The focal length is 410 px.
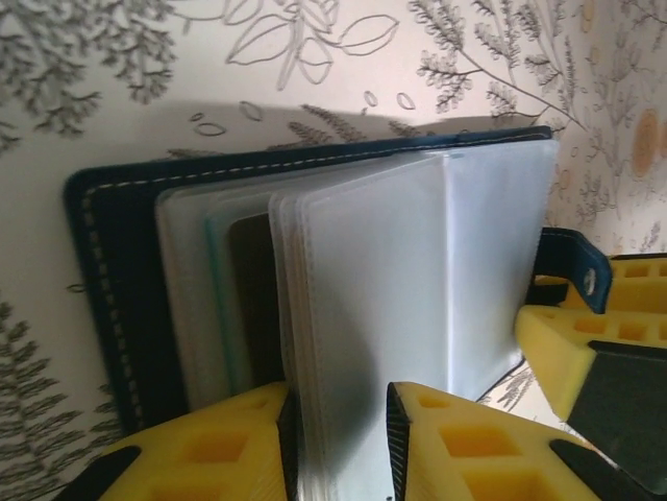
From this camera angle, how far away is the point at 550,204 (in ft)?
0.584

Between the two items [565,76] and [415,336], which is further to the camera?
[565,76]

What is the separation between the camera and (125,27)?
0.233 ft

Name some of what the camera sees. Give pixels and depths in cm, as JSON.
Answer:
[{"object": "dark card", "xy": [255, 303], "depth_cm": 8.8}]

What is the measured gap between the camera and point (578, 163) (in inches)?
7.35

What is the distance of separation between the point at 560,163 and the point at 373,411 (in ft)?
0.460

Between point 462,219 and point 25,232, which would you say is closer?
point 25,232

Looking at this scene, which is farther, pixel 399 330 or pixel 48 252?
pixel 399 330

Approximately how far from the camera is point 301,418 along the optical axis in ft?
0.281

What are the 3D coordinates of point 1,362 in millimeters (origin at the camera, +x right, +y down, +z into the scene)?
(-58, 19, 69)

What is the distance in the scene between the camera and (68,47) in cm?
6.7

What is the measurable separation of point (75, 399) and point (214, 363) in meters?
0.026

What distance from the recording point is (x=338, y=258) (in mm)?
82

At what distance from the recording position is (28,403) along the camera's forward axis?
0.239 ft

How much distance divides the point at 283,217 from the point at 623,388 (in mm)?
122

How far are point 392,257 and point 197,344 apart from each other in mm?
48

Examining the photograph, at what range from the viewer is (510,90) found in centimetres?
14.3

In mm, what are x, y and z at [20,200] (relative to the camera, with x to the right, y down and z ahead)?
(-53, -8, 67)
